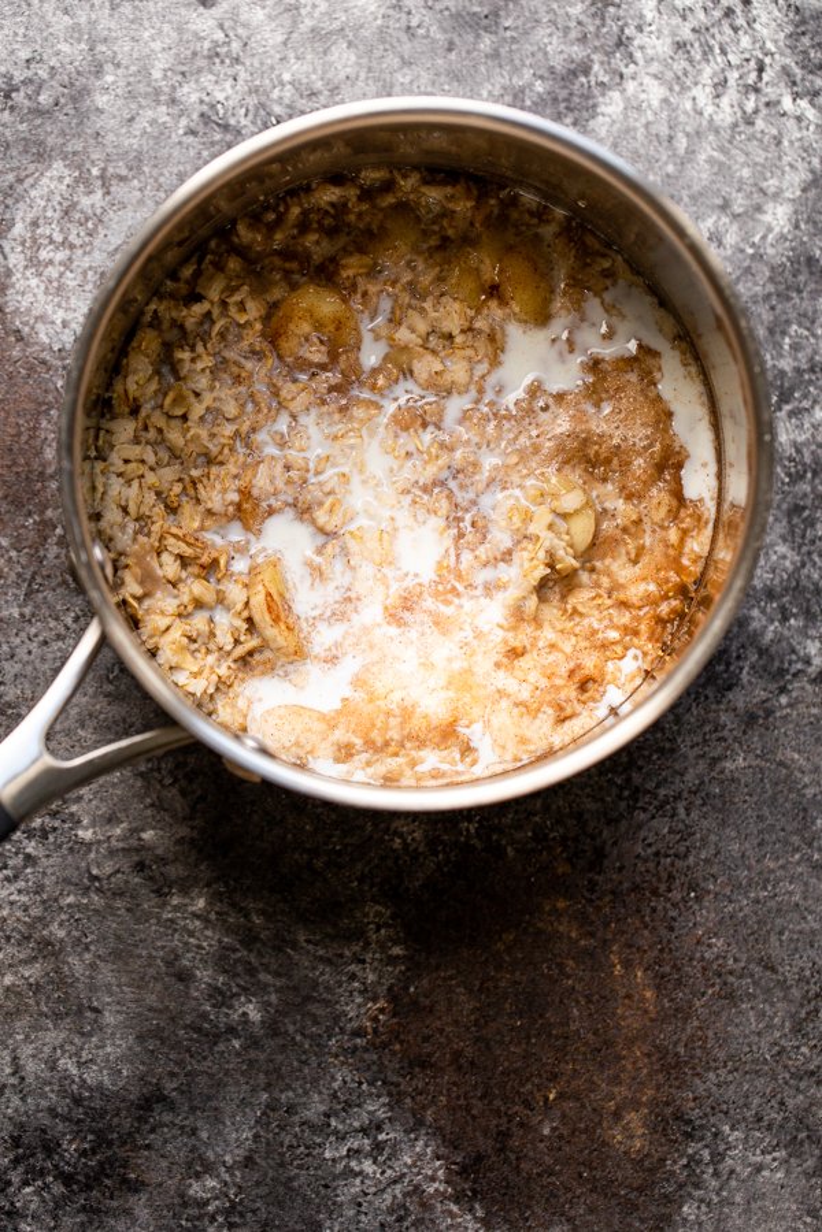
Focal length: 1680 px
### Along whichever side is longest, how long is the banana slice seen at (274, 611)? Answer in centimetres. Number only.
2.6

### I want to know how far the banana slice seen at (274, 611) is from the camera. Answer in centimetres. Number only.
43.3

